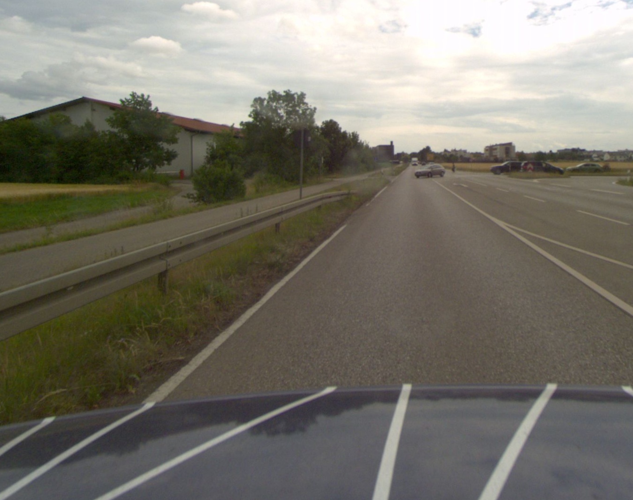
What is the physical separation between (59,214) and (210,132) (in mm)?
40835

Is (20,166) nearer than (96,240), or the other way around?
(96,240)

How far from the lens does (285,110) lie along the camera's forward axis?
37127mm

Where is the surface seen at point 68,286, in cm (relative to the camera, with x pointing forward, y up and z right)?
(792, -47, -371)

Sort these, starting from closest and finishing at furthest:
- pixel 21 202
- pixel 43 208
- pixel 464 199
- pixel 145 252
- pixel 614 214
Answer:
pixel 145 252
pixel 614 214
pixel 464 199
pixel 43 208
pixel 21 202

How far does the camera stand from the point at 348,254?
8.30 m

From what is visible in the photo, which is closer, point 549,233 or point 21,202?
point 549,233

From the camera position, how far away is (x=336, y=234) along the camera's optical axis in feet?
34.6

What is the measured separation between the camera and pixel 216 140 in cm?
5490

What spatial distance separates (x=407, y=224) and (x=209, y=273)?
259 inches

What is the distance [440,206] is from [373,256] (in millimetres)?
8741

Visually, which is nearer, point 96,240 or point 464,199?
point 96,240

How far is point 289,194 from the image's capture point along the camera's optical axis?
1072 inches

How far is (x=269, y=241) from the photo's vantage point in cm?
850

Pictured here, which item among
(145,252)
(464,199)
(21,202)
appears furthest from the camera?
(21,202)

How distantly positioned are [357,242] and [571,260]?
4390mm

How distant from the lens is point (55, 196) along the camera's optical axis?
95.6ft

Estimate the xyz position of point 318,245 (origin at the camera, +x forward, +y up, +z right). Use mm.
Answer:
(9171, 115, 132)

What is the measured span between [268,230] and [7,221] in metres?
17.8

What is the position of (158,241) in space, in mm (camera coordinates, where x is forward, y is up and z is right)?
(11873, 303, -3715)

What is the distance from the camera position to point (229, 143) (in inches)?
2315

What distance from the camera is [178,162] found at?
57336 millimetres

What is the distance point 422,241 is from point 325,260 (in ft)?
7.63
